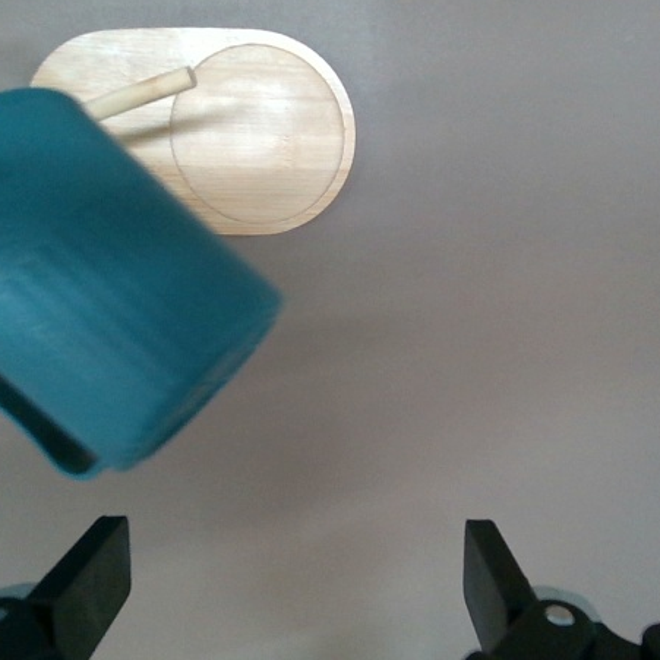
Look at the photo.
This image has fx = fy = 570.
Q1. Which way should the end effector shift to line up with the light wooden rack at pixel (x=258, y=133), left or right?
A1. left

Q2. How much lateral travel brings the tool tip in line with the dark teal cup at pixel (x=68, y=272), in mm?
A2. left: 59

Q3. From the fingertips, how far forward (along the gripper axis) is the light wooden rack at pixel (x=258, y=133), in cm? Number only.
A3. 24.3

